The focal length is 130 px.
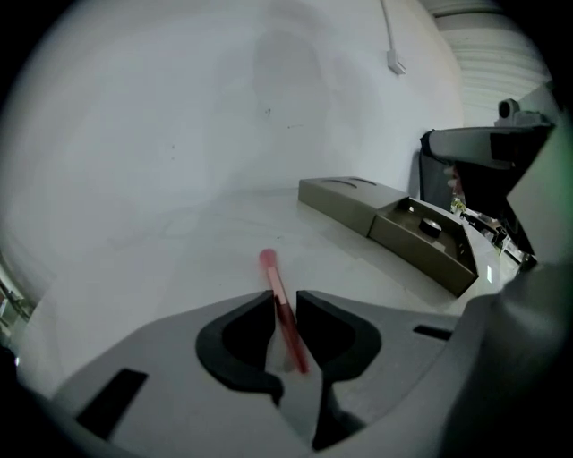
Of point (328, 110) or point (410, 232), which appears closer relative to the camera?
point (410, 232)

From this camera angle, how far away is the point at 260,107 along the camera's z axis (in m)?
0.259

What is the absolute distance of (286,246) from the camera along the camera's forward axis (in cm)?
17.2

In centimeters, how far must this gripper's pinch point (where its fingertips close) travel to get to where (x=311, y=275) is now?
3.0

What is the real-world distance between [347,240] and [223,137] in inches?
13.49

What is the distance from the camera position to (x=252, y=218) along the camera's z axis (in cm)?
22.9

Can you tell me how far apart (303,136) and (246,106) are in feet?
0.538

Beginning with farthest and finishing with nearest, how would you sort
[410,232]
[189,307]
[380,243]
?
[380,243], [410,232], [189,307]

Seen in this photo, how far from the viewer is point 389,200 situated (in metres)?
0.212

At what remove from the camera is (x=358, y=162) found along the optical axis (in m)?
0.428

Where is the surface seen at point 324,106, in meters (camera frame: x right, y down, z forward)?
(0.106, -0.348, 0.301)

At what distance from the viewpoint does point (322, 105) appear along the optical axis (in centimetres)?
29.7

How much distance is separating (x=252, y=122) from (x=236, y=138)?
0.054 meters

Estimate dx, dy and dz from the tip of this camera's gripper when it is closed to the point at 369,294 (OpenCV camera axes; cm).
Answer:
(7.3, 1.3, 0.3)

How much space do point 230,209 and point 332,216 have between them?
19.9 centimetres

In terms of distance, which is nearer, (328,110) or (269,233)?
(269,233)

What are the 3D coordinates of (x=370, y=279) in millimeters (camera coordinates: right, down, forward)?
(90, 56, 128)

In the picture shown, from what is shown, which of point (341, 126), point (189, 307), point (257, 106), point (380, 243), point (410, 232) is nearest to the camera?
point (189, 307)

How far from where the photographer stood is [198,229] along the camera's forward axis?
0.199m

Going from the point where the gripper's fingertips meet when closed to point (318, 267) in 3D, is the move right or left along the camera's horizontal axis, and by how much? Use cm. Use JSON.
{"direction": "right", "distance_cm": 2.6}

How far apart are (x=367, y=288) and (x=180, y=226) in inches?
11.57

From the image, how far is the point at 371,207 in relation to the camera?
177 millimetres

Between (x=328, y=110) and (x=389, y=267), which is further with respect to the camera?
(x=328, y=110)

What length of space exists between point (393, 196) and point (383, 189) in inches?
2.13

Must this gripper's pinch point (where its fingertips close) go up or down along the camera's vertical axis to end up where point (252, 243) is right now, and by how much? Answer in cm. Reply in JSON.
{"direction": "up", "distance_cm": 3.2}

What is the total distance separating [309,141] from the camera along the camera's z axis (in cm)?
33.9

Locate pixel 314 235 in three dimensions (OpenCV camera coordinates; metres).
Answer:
(0.040, 0.011, 0.194)
